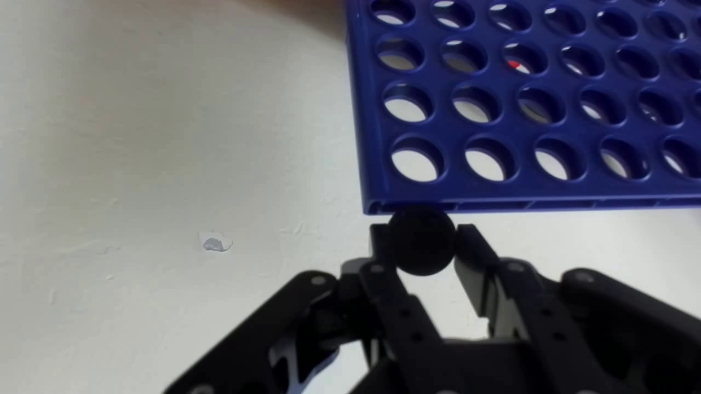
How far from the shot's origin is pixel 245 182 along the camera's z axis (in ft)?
0.94

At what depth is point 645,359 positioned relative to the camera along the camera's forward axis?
0.334 ft

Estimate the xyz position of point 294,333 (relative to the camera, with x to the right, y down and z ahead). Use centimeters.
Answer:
(-1.4, 3.3, 9.8)

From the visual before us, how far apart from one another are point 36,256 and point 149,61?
0.492 ft

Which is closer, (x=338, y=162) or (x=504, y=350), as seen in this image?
(x=504, y=350)

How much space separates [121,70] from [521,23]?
254 millimetres

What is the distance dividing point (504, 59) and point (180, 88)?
8.58 inches

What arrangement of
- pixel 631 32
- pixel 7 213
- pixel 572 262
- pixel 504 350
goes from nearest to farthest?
pixel 504 350 → pixel 7 213 → pixel 631 32 → pixel 572 262

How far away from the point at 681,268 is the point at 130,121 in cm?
79.1

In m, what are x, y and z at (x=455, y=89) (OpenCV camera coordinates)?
(0.049, -0.053, 0.192)

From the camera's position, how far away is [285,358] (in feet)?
0.31

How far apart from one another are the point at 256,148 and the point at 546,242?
37.1 cm

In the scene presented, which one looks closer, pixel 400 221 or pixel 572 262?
pixel 400 221

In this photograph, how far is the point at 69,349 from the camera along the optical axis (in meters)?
0.20

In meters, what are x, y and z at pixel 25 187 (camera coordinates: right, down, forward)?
(-0.177, -0.007, 0.217)

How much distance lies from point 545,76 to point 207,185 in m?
0.21

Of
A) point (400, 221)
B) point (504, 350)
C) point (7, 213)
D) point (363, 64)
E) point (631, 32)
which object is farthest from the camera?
point (631, 32)

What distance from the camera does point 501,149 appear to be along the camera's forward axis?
0.18 metres

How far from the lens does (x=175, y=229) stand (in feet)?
0.82

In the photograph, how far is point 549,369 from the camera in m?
0.08

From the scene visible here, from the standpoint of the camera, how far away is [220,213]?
0.27 meters

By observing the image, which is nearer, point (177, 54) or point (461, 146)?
point (461, 146)

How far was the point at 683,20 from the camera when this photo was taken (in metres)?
0.24
